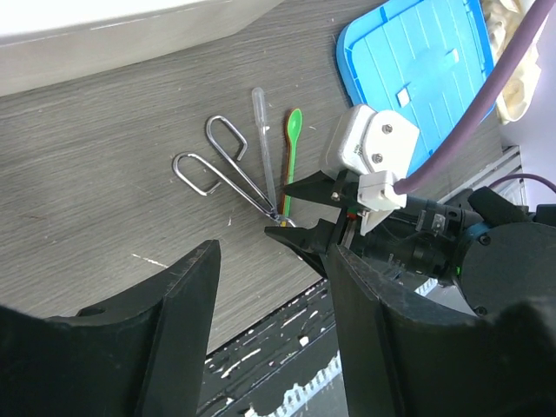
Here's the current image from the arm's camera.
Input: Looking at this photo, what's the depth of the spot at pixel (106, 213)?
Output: About 28.5 cm.
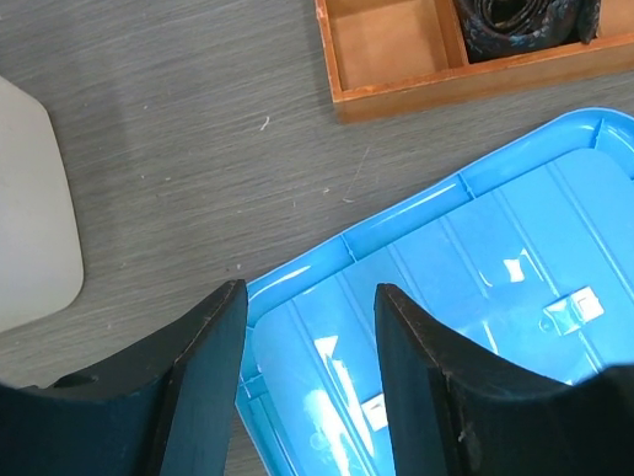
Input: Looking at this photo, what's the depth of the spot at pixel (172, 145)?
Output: About 38.4 cm.
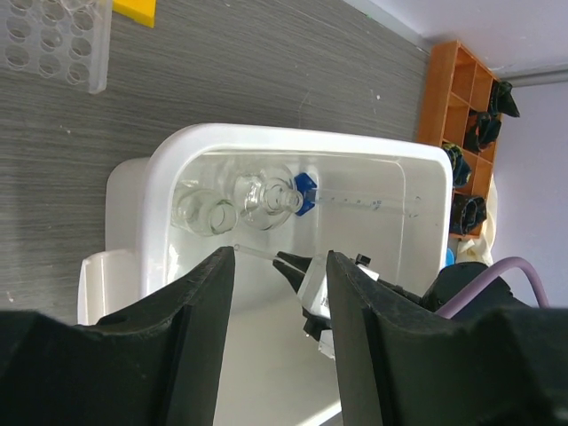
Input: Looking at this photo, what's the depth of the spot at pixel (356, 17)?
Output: About 49.8 cm.
